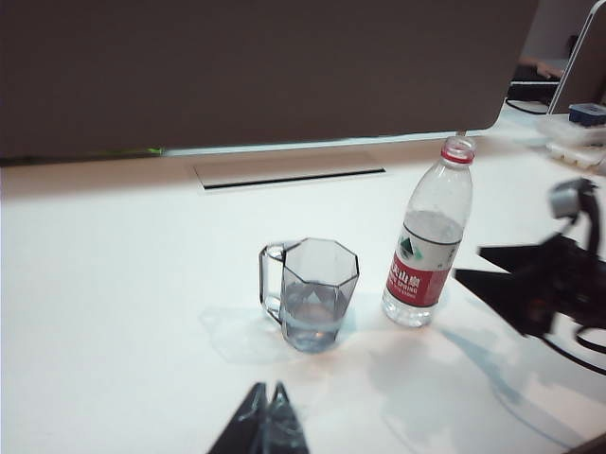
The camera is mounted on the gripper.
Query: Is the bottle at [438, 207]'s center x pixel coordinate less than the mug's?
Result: no
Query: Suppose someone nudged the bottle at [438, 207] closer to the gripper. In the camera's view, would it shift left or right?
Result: left
